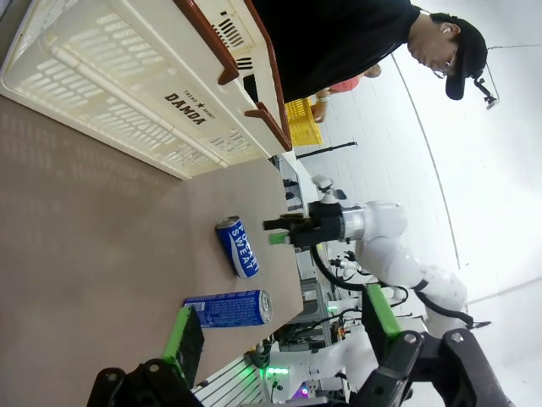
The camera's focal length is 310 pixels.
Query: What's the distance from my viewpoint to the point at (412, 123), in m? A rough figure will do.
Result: 3.59 meters.
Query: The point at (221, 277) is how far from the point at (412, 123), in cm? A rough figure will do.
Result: They're about 375 centimeters apart.
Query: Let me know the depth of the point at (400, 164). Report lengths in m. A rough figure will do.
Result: Looks like 3.65 meters.
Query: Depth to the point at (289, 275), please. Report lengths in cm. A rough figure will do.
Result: Its depth is about 109 centimeters.
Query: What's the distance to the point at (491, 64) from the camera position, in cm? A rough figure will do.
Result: 312 centimeters.
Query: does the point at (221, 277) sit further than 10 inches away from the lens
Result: Yes
